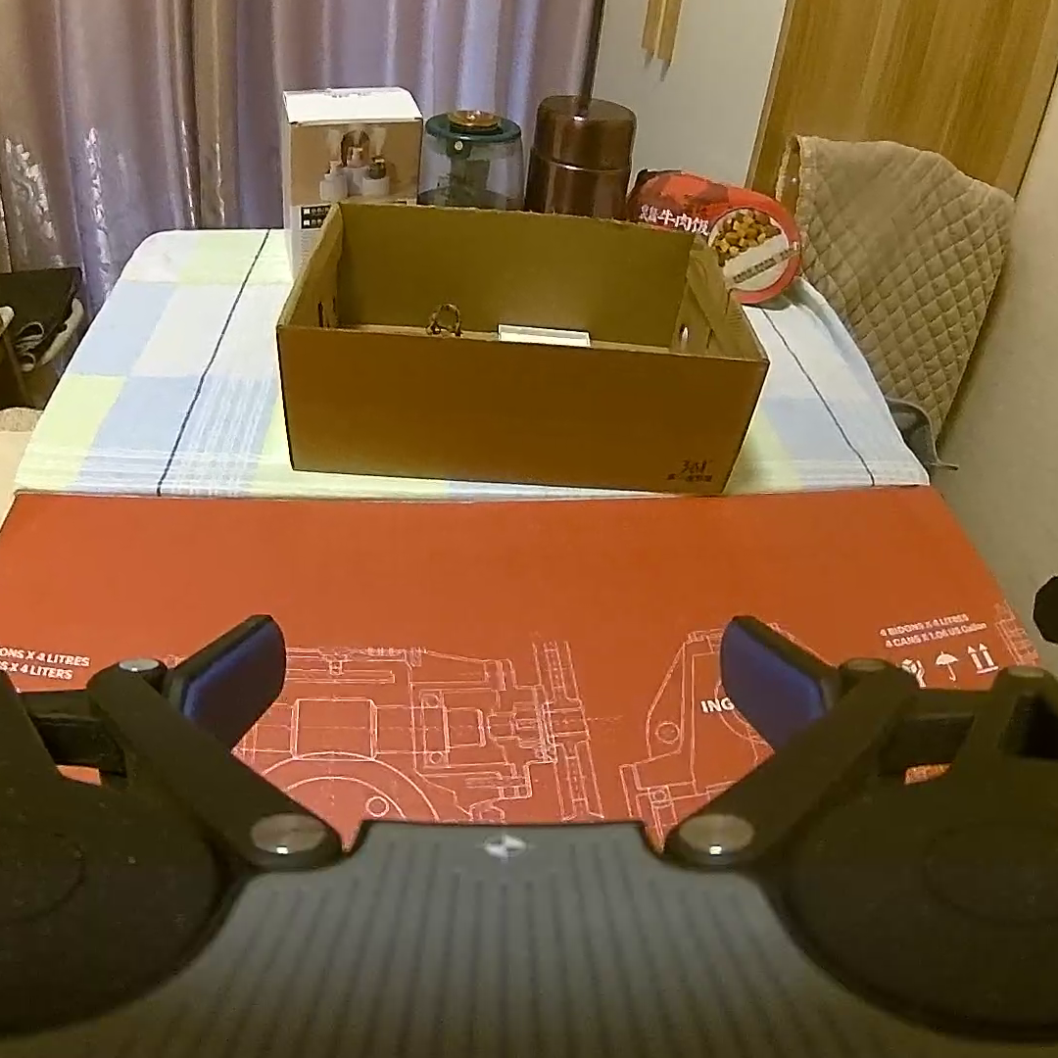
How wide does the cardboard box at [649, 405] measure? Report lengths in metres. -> Somewhere near 0.329 m.
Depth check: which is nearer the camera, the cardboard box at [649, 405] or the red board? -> The red board.
